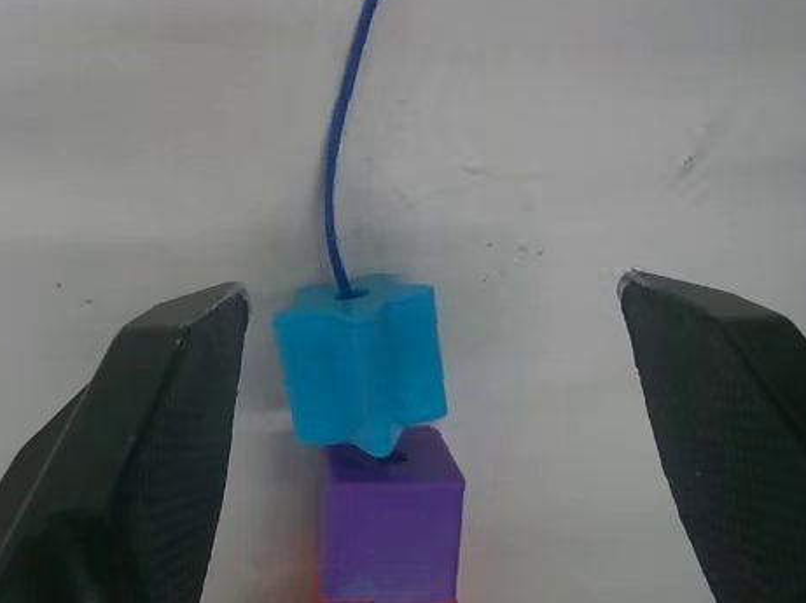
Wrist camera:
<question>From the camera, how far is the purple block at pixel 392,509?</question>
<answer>Close to 0.138 m.</answer>
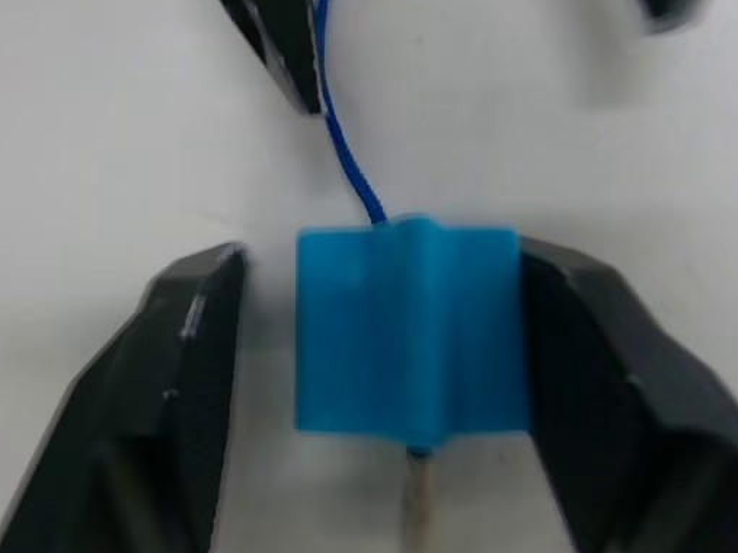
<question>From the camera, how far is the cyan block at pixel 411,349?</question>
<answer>Close to 0.078 m.</answer>
